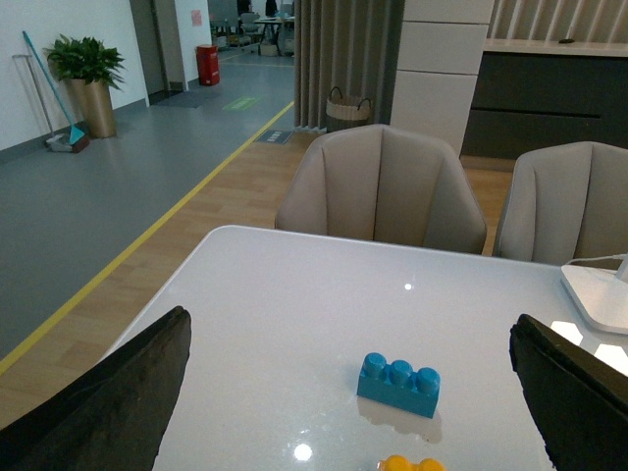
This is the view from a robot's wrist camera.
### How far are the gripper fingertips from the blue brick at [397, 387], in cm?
Looks like 39.1 cm.

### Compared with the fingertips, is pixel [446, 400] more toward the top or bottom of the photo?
Pixel [446, 400] is nearer the bottom of the photo than the fingertips.

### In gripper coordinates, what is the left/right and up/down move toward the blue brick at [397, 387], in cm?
Shift 9.0 cm right and 30.4 cm down.

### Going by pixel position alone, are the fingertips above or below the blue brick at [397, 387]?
In the image, the fingertips are above the blue brick at [397, 387].

